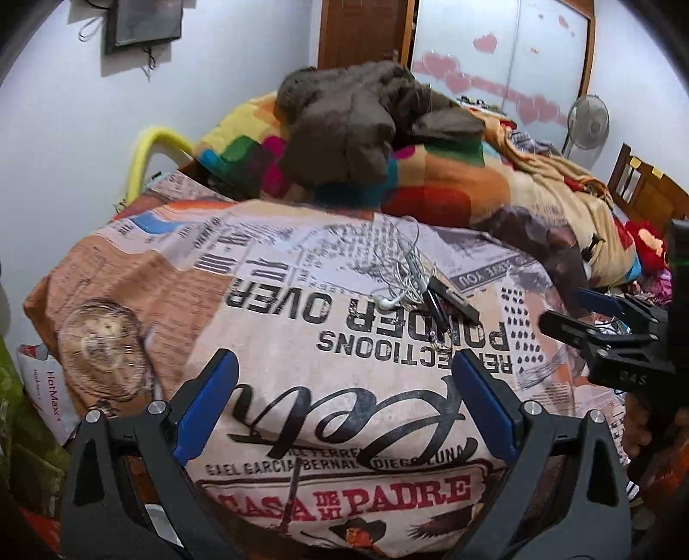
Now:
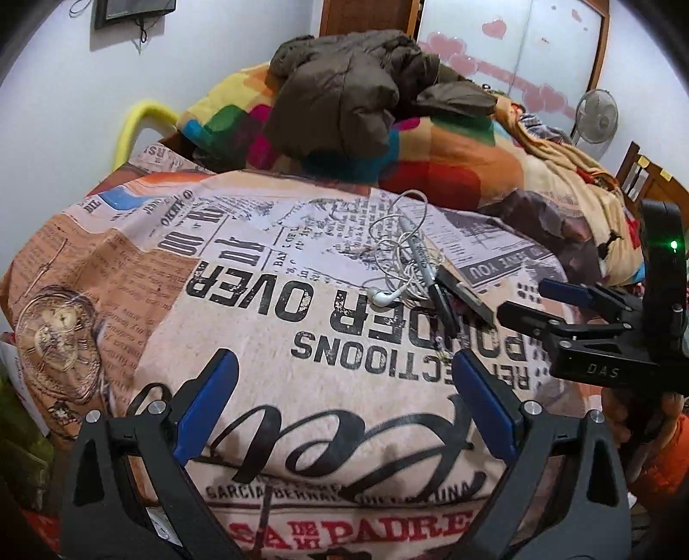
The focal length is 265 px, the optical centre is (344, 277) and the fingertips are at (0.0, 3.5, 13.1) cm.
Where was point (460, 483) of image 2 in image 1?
[456, 446]
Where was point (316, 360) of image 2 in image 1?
[336, 352]
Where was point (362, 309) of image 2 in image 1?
[371, 312]
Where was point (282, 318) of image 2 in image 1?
[308, 321]
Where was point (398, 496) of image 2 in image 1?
[406, 457]
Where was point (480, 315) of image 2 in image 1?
[466, 314]
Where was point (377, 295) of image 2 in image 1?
[382, 301]
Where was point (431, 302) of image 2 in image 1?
[426, 305]
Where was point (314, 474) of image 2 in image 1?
[337, 440]
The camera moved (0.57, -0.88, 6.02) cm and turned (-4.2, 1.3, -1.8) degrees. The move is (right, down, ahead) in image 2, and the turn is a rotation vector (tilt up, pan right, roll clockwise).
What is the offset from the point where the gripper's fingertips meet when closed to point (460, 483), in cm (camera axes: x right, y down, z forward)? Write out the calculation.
Match in image 1: (456, 446)
Lens distortion: too large to triangulate
Depth by eye ≈ 12.9 cm
Right of the camera ≈ 8.1 cm
Down from the camera ≈ 14.3 cm
From the fingertips = (right, down, depth) - fingertips = (8.1, 14.3, 12.9) - (0.0, 3.5, 13.1) = (8.1, 10.8, -0.2) cm
Would the fingertips close on that exact spot? no
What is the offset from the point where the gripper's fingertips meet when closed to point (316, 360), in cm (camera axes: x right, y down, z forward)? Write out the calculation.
Match in image 1: (336, 352)
Lens distortion: small
With the camera's turn undone = (336, 352) rotated by (4.2, -1.3, 1.8) degrees = (328, 331)
Disparity in y = 331 - 360 = -29 px
Pixels from centre = 331 - 277 = 54 px
Depth = (focal length · move down - pixels from centre · move ahead) / disparity = (265 · (-0.88) - 54 · 6.02) / (-29) = (-233.2 - 325.08) / (-29) = -558.28 / (-29) = 19.3 cm
Right of the camera ≈ -2.2 cm
Down from the camera ≈ 6.3 cm
From the fingertips = (right, down, depth) - fingertips = (-2.2, 6.3, 19.3) - (0.0, 3.5, 13.1) = (-2.2, 2.8, 6.2) cm
Would the fingertips close on that exact spot? no
